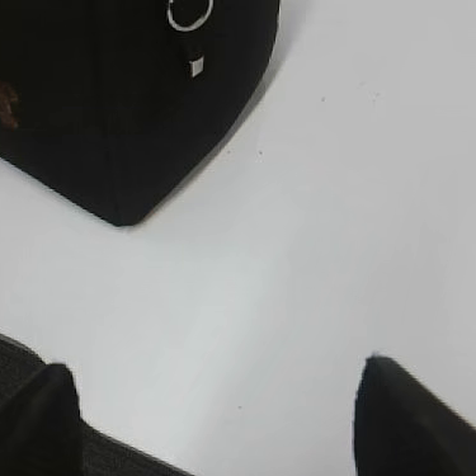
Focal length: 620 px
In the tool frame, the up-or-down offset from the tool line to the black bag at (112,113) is 2 centimeters up.
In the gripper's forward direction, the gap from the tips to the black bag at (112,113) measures 23 centimeters.
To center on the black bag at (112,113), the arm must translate left.
